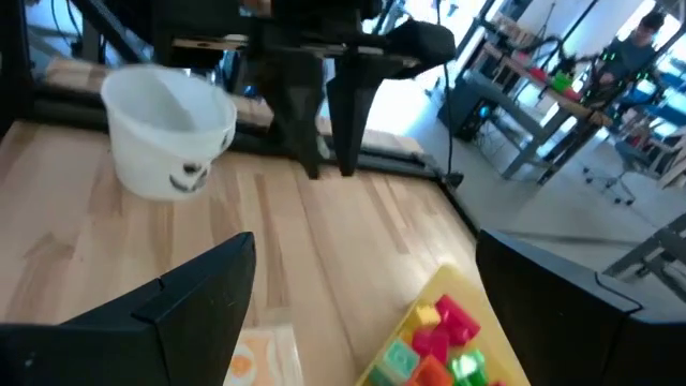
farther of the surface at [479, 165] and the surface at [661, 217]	the surface at [661, 217]
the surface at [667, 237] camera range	2.44 metres
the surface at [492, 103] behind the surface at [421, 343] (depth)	3.35 metres
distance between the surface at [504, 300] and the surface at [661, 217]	5.49 metres
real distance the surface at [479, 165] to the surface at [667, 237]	1.46 metres
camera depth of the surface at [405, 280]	0.52 metres
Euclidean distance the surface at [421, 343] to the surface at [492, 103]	3.85 metres
